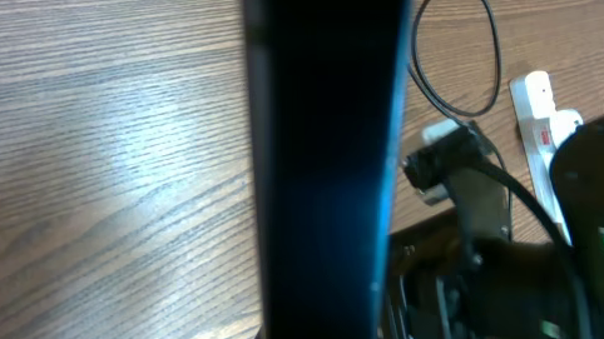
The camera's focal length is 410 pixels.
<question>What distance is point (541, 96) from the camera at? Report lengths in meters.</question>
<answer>0.512 meters</answer>
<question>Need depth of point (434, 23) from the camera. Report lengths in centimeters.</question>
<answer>46.7 centimeters</answer>
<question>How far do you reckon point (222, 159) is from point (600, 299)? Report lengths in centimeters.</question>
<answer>26.4 centimeters</answer>
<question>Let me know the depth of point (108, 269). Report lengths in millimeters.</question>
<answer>289 millimeters</answer>
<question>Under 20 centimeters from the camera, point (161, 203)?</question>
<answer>no</answer>
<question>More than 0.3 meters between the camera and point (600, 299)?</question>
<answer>no</answer>
